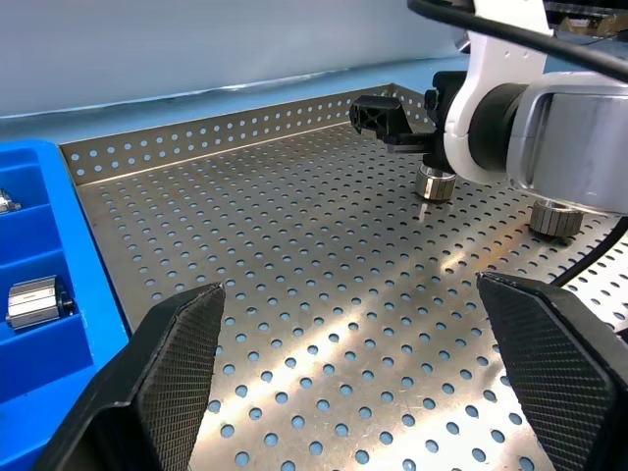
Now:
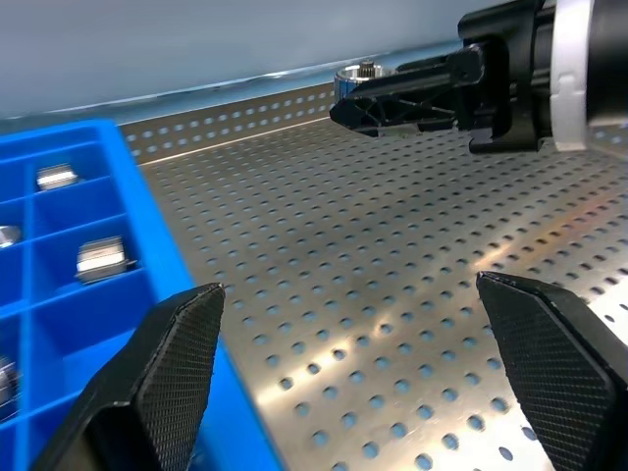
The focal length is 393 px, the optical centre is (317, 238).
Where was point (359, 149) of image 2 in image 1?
[312, 173]
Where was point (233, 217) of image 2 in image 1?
[182, 245]
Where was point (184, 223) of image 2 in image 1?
[130, 252]
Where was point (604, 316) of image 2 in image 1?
hidden
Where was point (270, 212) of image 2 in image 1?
[221, 240]
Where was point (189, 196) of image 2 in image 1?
[137, 222]
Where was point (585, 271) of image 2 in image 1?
hidden
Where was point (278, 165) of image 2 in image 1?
[230, 188]
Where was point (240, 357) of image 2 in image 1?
hidden
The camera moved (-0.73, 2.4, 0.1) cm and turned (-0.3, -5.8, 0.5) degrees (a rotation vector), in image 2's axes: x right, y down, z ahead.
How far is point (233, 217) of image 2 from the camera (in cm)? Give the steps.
Match in image 1: (182, 245)
Lens distortion: small
Corrected for the turn = (182, 245) rotated by (0.3, 5.8, -0.5) degrees = (225, 244)
Disparity in y = 244 - 217 = 27 px
Pixels from centre = 244 - 238 = 6 px
Depth = (focal length × move down - pixels from centre × move ahead) / disparity = (393 × 2.4 - 6 × 0.1) / 27 = (943.2 - 0.6) / 27 = 942.6 / 27 = 34.9 cm
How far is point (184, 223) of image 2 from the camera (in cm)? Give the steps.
Match in image 1: (130, 252)
Lens distortion: small
Corrected for the turn = (130, 252) rotated by (0.3, 5.8, -0.5) degrees = (177, 251)
Disparity in y = 251 - 223 = 28 px
Pixels from centre = 251 - 238 = 13 px
Depth = (focal length × move down - pixels from centre × move ahead) / disparity = (393 × 2.4 - 13 × 0.1) / 28 = (943.2 - 1.3) / 28 = 941.9 / 28 = 33.6 cm
